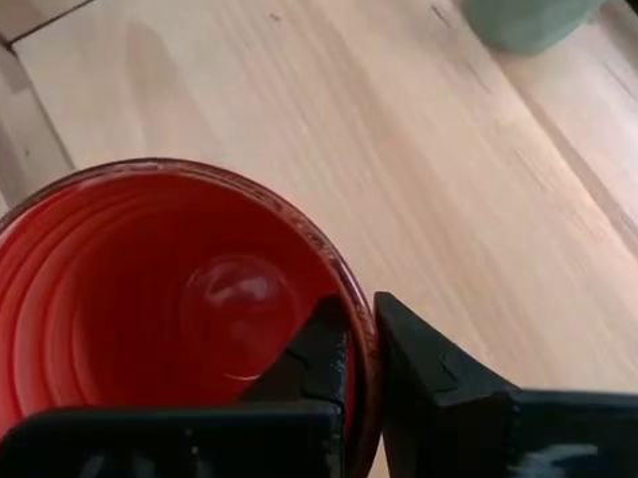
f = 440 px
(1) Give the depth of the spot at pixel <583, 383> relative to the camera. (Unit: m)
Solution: The depth is 0.204 m.
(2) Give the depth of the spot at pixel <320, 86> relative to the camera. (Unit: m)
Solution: The depth is 0.229 m.
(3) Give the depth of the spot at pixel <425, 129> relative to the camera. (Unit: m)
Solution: The depth is 0.225 m.
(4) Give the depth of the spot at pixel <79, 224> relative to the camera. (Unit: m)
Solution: The depth is 0.112 m.
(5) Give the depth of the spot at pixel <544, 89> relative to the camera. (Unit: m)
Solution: The depth is 0.273 m.
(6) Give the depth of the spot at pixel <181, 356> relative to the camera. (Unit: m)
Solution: The depth is 0.143 m.
